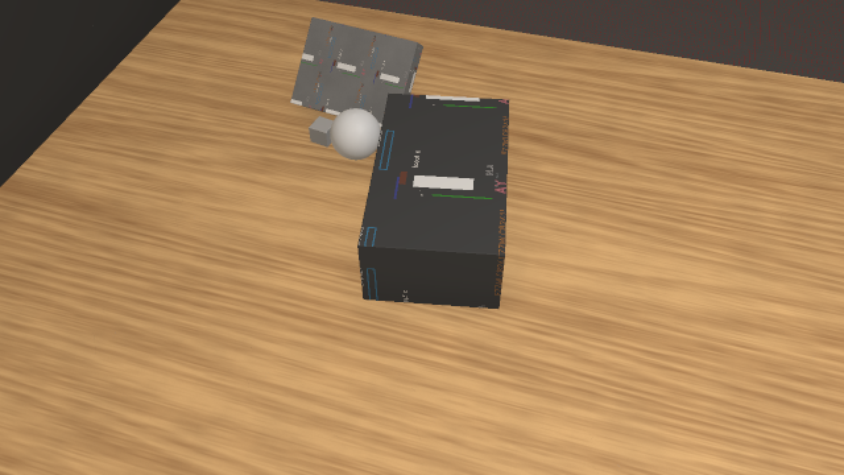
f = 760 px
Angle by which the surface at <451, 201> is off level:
0 deg
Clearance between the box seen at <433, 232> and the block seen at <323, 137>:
3 inches
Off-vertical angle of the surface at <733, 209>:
90 deg
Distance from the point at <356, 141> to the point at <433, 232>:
8 inches
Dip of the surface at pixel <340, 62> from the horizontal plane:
47 deg
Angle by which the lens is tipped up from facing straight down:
42 deg
